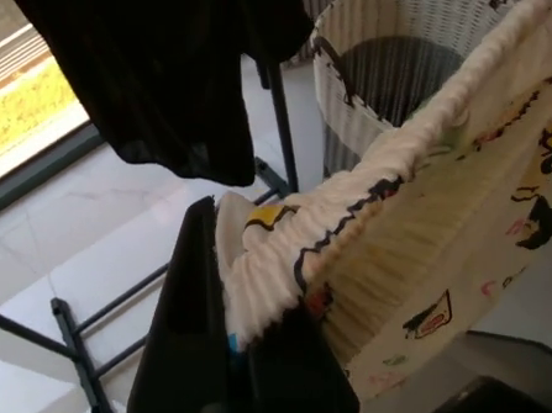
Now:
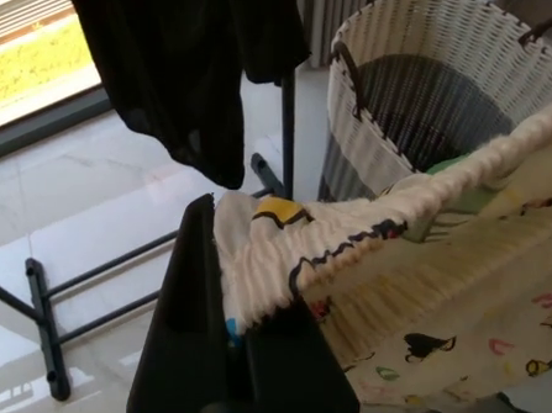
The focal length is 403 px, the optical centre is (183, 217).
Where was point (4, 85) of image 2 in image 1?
out of view
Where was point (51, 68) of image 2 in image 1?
[37, 112]
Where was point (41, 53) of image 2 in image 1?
[25, 100]
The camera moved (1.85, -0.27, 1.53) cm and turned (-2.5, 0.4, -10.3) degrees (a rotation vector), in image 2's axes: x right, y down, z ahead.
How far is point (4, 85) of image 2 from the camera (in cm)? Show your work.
In image 1: out of view, so can't triangulate
Estimated depth ≈ 226.4 cm
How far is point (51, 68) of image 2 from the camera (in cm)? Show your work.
In image 1: (37, 112)
Lens distortion: small
Without the rotation = (37, 112) rotated by (2.5, -0.4, 10.3) degrees = (55, 68)
Disparity in x = 55 − 51 = 4 px, too small to triangulate
Estimated depth ≈ 232.1 cm
